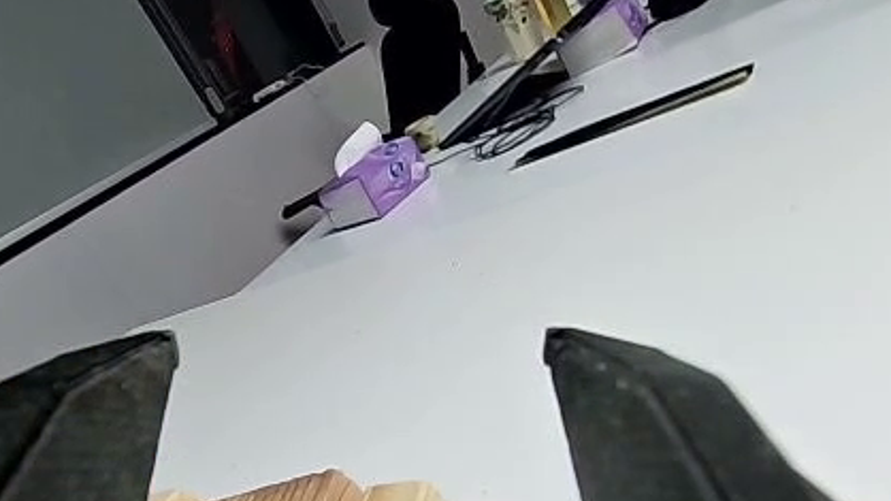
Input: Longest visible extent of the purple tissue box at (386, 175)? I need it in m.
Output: That's around 0.140 meters.
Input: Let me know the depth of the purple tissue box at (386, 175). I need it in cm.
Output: Around 78.8 centimeters.
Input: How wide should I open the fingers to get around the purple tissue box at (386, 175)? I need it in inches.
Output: 2.6 inches, roughly.
